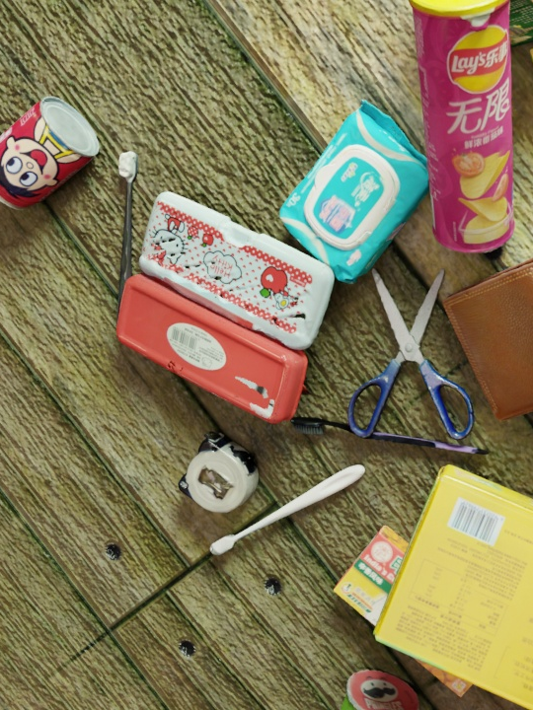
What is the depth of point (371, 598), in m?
0.831
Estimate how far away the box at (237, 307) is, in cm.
81.5
